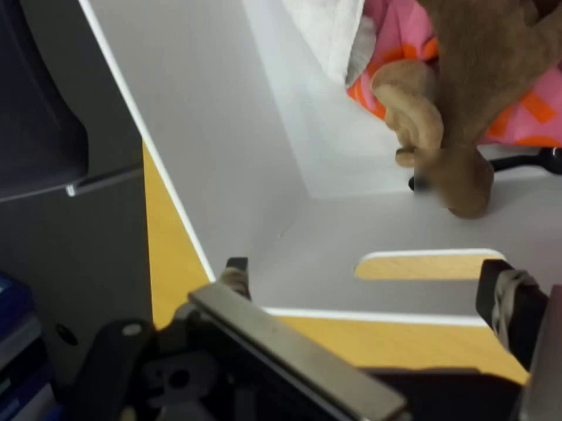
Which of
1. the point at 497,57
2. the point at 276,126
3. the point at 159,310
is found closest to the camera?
the point at 497,57

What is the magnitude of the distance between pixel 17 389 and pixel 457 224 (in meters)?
4.48

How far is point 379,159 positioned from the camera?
38.8 centimetres

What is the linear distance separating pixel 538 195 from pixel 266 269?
8.35 inches

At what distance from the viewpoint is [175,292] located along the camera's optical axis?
2.089 feet

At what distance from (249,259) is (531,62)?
0.754 ft

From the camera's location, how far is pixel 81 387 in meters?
0.09

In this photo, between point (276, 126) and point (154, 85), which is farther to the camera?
point (276, 126)

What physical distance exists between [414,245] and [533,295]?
18.9cm

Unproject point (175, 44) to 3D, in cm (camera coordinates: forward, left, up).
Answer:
(30.0, 7.3, 11.6)

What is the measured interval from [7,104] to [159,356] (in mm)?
634

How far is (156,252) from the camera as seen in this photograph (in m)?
0.61

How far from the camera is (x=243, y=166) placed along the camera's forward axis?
0.35 metres

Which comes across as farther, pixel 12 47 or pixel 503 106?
pixel 12 47

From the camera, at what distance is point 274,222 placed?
1.246ft

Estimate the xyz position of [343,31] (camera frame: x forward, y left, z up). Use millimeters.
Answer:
(267, -39, 111)

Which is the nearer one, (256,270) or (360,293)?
(360,293)

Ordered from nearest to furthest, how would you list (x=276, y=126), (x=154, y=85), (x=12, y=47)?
1. (x=154, y=85)
2. (x=276, y=126)
3. (x=12, y=47)

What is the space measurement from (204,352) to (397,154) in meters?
0.21

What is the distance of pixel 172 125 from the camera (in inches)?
11.53

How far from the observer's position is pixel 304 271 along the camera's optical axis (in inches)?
12.72

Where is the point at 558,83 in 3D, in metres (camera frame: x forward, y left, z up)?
(0.264, -0.171, 0.078)

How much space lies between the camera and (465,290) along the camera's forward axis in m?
0.26
